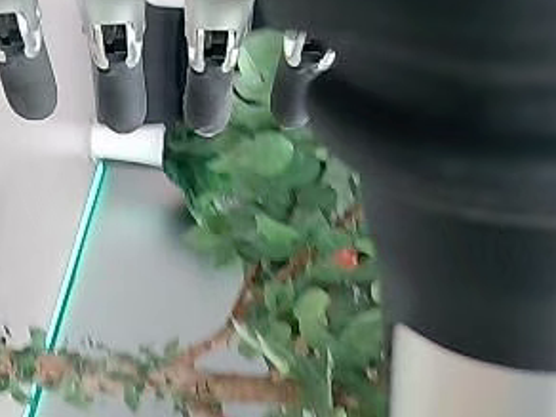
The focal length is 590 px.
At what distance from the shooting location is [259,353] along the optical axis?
77.6 cm

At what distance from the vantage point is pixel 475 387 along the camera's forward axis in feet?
0.27

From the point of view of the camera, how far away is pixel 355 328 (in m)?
0.73

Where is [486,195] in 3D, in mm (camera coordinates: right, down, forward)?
(22, -1, 67)

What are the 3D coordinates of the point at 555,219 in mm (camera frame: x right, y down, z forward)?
(29, 2, 67)

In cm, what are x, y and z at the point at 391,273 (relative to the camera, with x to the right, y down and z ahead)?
(1.5, 0.9, 8.4)

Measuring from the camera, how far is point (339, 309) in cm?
80.1

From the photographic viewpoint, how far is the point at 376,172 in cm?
7.5

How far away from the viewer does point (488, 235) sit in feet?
0.23

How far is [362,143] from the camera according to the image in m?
0.07

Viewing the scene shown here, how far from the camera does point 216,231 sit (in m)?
1.01

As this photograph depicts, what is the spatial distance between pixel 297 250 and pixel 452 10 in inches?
30.25

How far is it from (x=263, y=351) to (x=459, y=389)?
0.70m

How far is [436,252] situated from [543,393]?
0.079 ft

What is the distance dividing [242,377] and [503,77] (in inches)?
31.49

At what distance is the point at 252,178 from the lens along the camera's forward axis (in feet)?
2.90

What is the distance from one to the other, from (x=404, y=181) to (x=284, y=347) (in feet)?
2.37
